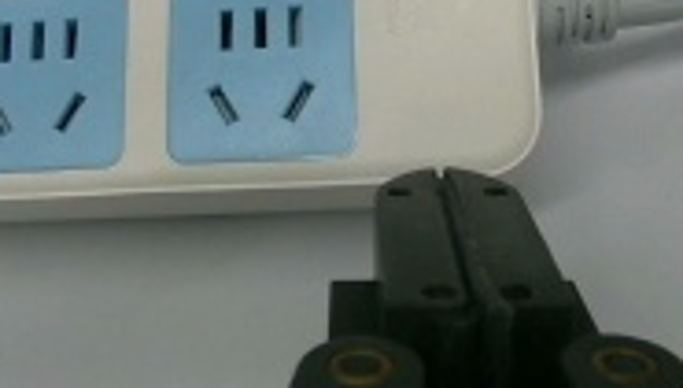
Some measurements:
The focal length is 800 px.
[request] 40 centimeters — is pixel (636, 275) closer than that to the camera? Return JSON.
[reply] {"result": true}
[request] Is pixel (345, 304) nearer the camera than pixel (275, 131) is? Return JSON.
[reply] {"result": true}
[request] What's the difference between how far pixel (245, 315) is and how far pixel (356, 83) is from the camera, in centimetres? Return JSON.
[reply] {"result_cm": 2.4}
[request] i need the depth for pixel (197, 105)
I need it in centimetres. Return JSON.
[reply] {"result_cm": 14.7}
[request] Please determine how far apart pixel (636, 275) and pixel (345, 304) are. I need it in centimetres. Return JSON.
[reply] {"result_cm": 9.4}
[request] I'd like the distance from the camera to pixel (16, 341). I need it in centimetres. Return JSON.
[reply] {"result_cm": 17.3}
